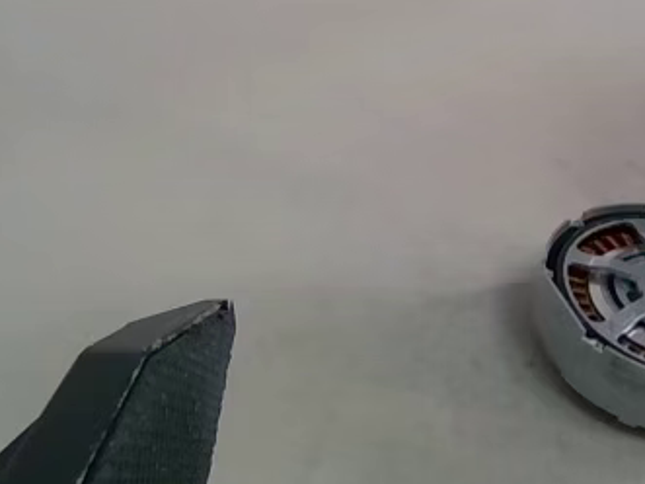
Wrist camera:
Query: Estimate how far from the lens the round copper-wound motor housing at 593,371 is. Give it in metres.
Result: 0.219 m
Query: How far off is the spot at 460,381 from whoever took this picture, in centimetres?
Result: 23.9 cm
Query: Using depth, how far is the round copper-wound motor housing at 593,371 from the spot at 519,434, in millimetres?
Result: 29 mm
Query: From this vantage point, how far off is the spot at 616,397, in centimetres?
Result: 21.7 cm
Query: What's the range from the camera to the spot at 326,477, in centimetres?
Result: 21.3 cm
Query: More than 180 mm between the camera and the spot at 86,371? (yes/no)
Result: No
